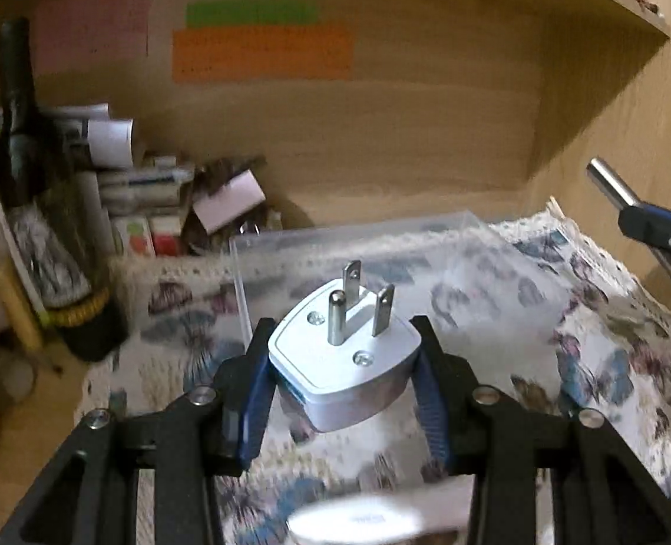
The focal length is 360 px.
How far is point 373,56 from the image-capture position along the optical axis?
1.218 feet

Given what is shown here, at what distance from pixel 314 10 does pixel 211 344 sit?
1.183 ft

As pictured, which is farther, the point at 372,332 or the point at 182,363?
the point at 182,363

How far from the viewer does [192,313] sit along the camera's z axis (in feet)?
1.061

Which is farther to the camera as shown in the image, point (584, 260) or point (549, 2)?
point (584, 260)

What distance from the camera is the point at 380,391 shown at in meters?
0.096

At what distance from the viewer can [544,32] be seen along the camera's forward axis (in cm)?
38.7

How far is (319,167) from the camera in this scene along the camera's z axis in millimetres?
439

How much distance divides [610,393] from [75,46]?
0.646 m

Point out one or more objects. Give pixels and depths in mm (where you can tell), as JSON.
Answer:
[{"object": "dark wine bottle", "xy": [45, 233], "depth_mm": 198}, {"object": "white three-pin plug adapter", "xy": [345, 356], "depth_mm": 95}, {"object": "clear plastic box", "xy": [404, 256]}, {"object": "butterfly cloth", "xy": [640, 356], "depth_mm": 275}]

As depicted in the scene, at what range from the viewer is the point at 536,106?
461mm

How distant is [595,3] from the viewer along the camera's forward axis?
209mm

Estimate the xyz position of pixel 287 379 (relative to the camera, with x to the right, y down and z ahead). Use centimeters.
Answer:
(-1.3, 2.8, 9.2)

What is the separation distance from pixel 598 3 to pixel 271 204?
44.9 centimetres

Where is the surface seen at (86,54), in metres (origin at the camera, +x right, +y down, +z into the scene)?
(-0.279, -0.230, 0.274)

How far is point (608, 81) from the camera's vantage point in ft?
1.064

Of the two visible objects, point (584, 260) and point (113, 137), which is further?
point (584, 260)

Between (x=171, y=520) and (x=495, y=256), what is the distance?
0.362 metres
